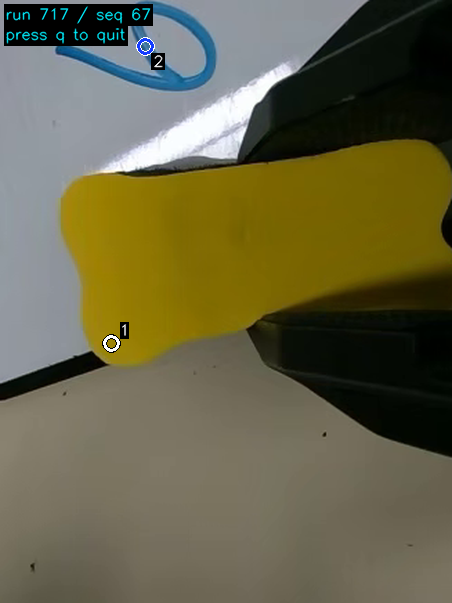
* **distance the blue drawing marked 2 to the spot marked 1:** 2 inches
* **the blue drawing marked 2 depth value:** 4 inches
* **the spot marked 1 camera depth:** 4 inches
